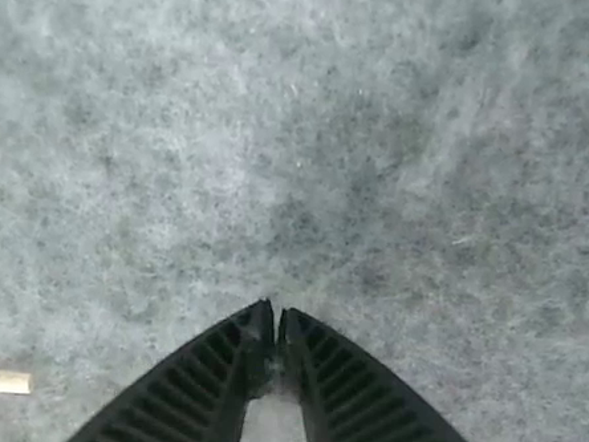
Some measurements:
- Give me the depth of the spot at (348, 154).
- approx. 12.5 centimeters
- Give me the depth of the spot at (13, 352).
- approx. 13.9 centimeters
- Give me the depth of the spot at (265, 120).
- approx. 12.4 centimeters
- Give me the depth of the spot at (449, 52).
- approx. 11.8 centimeters
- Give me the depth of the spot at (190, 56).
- approx. 12.2 centimeters
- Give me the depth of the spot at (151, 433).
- approx. 9.3 centimeters
